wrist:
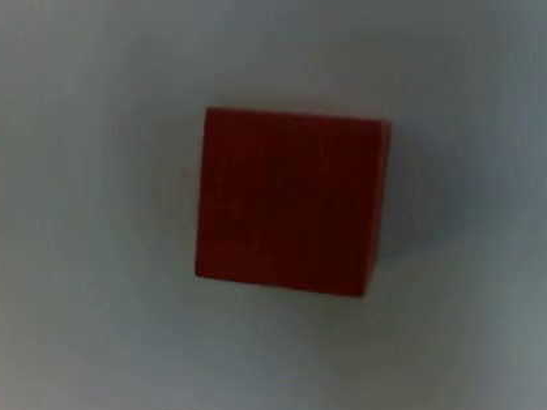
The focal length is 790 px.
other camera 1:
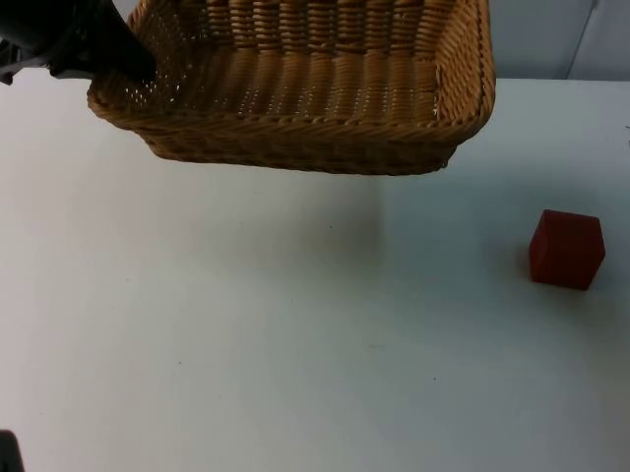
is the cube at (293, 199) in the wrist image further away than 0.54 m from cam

No.

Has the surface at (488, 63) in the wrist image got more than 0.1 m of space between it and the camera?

Yes.

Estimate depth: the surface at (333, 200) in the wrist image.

0.221 m.

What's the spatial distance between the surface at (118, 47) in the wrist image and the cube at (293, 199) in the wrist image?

0.098 m.

